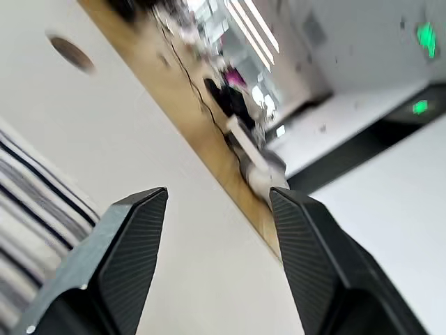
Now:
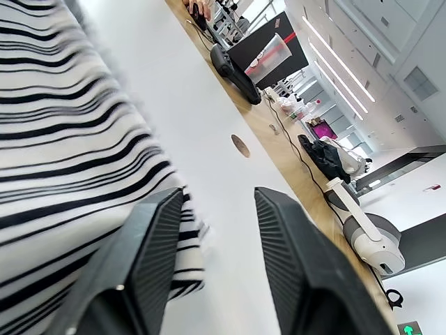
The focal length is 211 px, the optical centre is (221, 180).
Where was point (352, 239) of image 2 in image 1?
[247, 175]
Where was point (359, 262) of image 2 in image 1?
[254, 196]
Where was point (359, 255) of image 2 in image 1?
[252, 188]
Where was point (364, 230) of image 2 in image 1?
[255, 165]
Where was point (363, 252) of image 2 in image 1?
[255, 185]
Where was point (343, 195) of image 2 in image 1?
[239, 134]
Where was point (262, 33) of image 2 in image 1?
out of view
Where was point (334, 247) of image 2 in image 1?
on the gripper
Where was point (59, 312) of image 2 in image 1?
on the gripper
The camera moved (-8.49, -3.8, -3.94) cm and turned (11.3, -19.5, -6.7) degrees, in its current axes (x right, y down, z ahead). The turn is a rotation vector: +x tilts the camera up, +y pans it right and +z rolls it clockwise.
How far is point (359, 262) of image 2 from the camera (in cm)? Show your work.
Same point in image 1: (254, 196)
Lens distortion: small
With the camera's turn undone = (254, 196) rotated by (-11.3, 19.5, 6.7) degrees = (333, 253)
Disparity in x = 333 − 359 = -26 px
Pixels from centre = 333 − 221 = 112 px
Depth = (focal length × move right − pixels from centre × move ahead) ÷ disparity = (211 × (-8.49) − 112 × (-3.94)) ÷ (-26) = (-1791.39 − (-441.28)) ÷ (-26) = -1350.11 ÷ (-26) = 51.9 cm
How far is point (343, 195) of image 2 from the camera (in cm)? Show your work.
Same point in image 1: (239, 134)
Lens distortion: small
With the camera's turn undone = (239, 134) rotated by (-11.3, 19.5, 6.7) degrees = (319, 181)
Disparity in x = 319 − 343 = -24 px
Pixels from centre = 319 − 221 = 98 px
Depth = (focal length × move right − pixels from centre × move ahead) ÷ disparity = (211 × (-8.49) − 98 × (-3.94)) ÷ (-24) = (-1791.39 − (-386.12)) ÷ (-24) = -1405.27 ÷ (-24) = 58.6 cm
